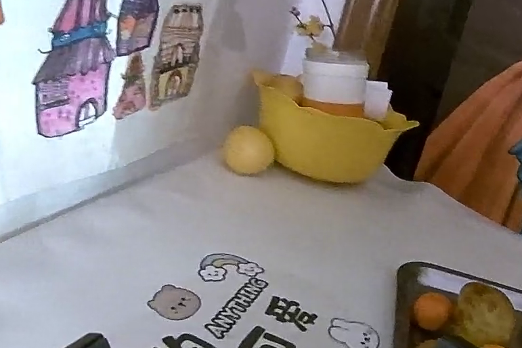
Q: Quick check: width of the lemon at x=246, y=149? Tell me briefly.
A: That'd be about 5.9 centimetres.
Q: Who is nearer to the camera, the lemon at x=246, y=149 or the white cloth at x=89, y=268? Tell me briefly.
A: Looks like the white cloth.
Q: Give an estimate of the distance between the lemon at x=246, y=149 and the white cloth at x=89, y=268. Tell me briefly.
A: Around 27.3 centimetres, point to point.
